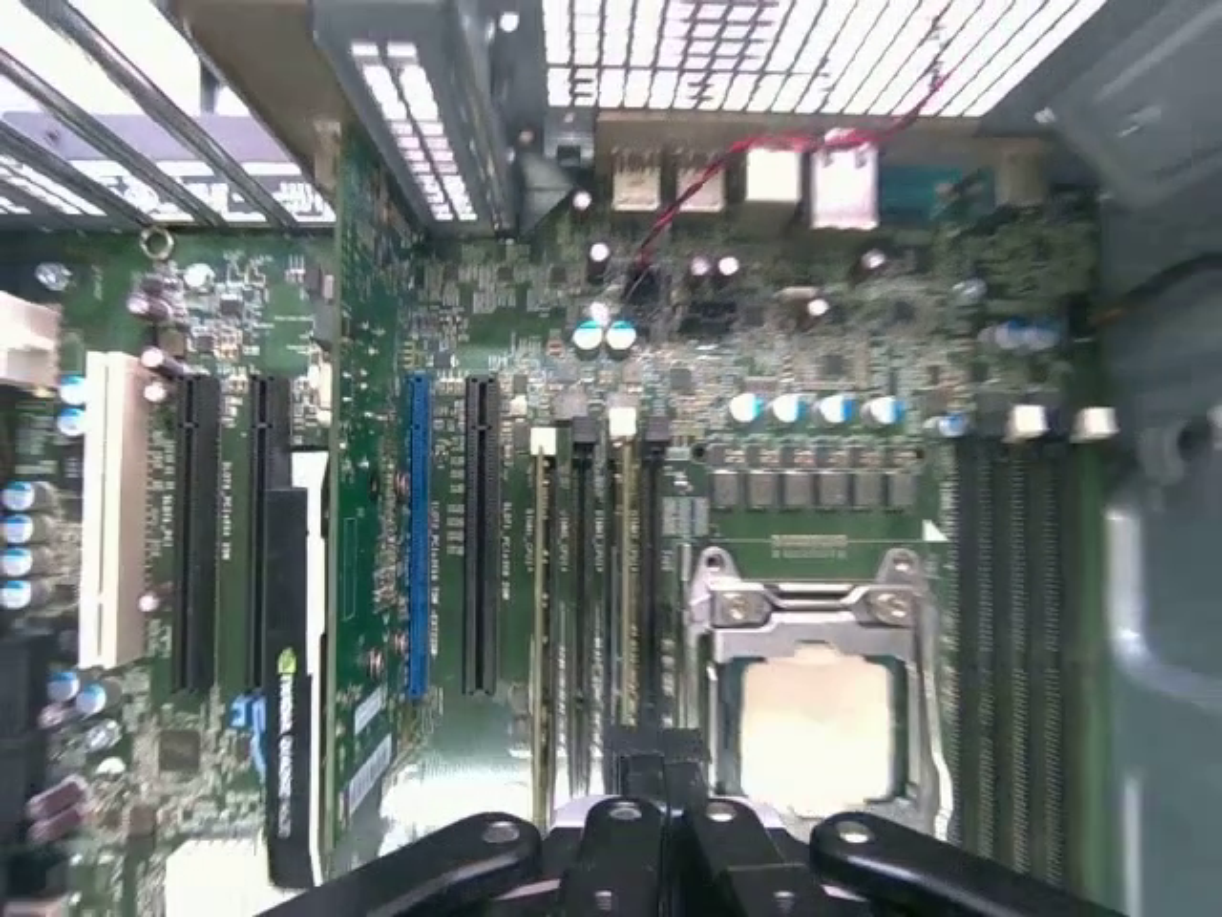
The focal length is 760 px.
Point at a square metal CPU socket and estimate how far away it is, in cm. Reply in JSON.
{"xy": [804, 673], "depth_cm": 21.6}
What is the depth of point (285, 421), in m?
0.219
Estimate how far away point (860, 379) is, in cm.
22.6
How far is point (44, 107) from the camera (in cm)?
15.2
